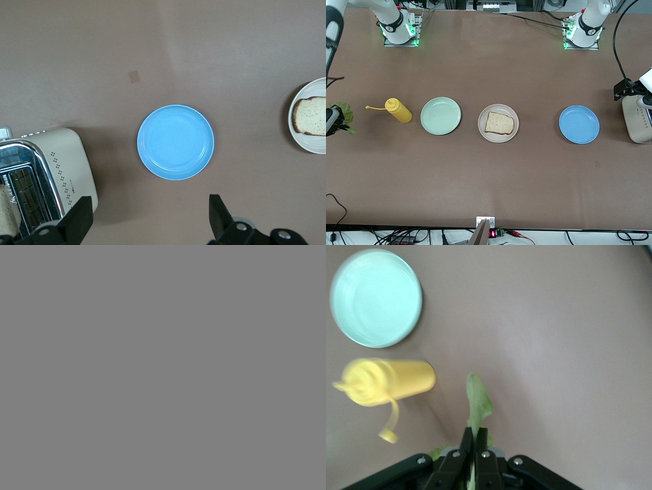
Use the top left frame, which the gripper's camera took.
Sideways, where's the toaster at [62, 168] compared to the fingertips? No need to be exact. Left: 199 mm
